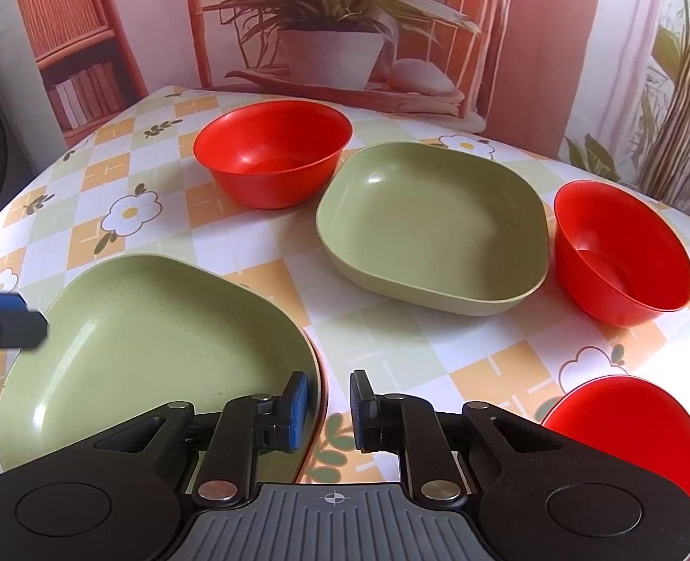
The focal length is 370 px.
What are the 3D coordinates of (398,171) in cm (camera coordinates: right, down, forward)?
(4.2, -8.6, 29.1)

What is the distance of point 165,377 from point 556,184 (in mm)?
359

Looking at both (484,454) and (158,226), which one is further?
(158,226)

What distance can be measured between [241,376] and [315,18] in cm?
46.8

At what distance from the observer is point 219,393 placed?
150 millimetres

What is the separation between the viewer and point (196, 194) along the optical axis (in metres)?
0.302

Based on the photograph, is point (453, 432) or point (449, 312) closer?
point (453, 432)

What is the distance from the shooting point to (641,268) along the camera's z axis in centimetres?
22.8

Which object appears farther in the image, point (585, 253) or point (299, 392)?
point (585, 253)

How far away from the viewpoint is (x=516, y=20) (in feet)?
1.144

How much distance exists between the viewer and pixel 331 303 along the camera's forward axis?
0.230 m

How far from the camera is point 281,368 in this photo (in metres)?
0.154

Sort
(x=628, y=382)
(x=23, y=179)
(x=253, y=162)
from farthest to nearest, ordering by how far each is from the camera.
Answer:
(x=23, y=179) → (x=253, y=162) → (x=628, y=382)

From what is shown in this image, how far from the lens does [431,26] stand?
391 millimetres

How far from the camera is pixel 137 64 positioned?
0.490 meters

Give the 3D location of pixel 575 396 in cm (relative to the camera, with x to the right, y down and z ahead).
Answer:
(9.9, 4.9, 13.5)

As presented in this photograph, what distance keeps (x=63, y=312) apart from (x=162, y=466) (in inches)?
4.97

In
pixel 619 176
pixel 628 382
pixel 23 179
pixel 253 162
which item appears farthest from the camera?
pixel 23 179

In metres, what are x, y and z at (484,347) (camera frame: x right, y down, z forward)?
(0.082, 0.038, 0.209)

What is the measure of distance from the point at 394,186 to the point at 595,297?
0.553 ft

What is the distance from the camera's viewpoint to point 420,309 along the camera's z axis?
22.6 cm

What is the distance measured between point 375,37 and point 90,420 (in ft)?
1.659

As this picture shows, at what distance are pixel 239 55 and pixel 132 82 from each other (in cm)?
21.8
